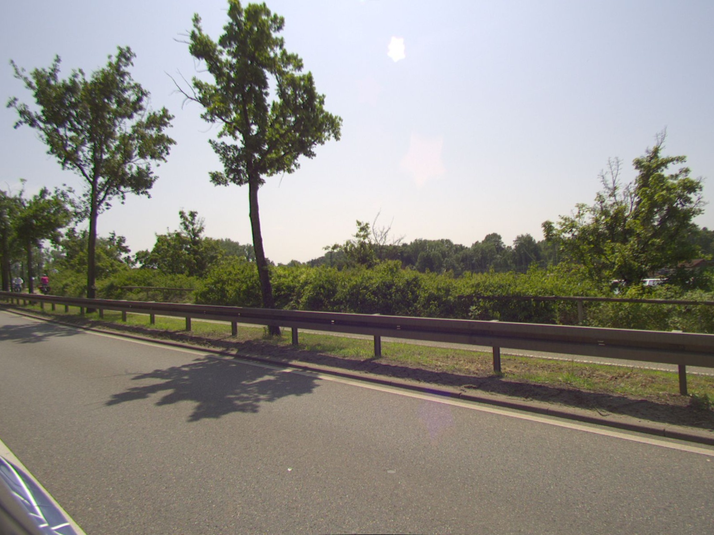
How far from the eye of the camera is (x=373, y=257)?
20519 millimetres

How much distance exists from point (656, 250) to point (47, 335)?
15.4m

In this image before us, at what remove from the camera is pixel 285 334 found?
10230 mm

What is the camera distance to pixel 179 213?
2587cm

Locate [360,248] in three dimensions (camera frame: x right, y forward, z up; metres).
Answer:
(0.19, 20.61, 0.87)

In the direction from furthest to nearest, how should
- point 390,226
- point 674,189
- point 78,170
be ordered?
1. point 390,226
2. point 78,170
3. point 674,189

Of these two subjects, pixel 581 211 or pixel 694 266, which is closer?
pixel 694 266

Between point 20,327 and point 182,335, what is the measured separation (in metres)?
8.26

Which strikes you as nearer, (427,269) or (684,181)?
(684,181)

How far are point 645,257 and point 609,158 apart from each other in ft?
9.64

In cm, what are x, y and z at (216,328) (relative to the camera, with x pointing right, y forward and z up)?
(-373, 1206, -158)

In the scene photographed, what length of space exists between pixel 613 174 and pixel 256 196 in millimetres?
8772

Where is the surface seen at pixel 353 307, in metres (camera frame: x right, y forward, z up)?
(-0.09, 12.61, -1.12)

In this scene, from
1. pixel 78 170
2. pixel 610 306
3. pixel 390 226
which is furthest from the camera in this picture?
pixel 390 226

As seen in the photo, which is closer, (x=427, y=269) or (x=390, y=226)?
(x=427, y=269)

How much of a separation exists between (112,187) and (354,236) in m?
9.91

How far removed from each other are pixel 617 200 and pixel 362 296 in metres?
7.19

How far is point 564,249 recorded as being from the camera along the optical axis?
10688 millimetres

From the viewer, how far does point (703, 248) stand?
8942 mm

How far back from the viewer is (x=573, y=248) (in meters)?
10.5

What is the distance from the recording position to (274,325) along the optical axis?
8.10 meters

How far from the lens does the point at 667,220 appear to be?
950 centimetres

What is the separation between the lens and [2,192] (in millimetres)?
35798
